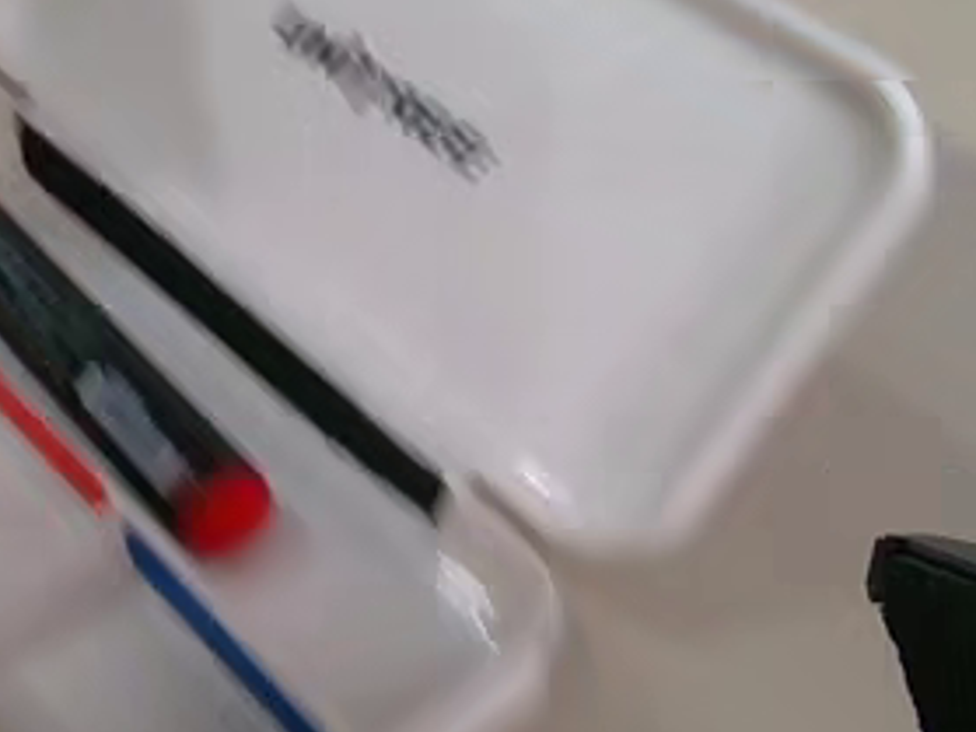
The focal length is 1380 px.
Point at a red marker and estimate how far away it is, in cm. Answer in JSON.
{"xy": [159, 439], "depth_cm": 23.7}
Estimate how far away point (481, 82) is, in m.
0.243
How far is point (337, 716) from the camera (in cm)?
21.8
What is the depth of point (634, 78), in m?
0.227
